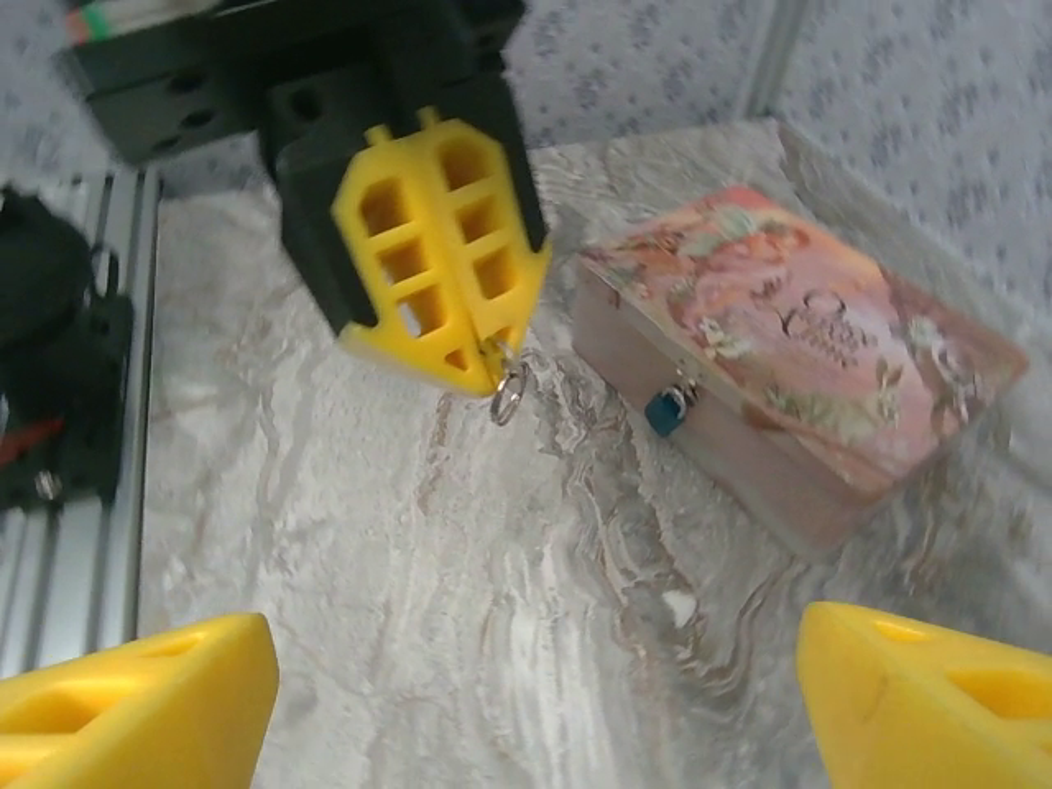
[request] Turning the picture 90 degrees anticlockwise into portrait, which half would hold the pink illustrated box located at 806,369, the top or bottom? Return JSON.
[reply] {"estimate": "top"}
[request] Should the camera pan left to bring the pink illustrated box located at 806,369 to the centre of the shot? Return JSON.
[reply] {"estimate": "no"}
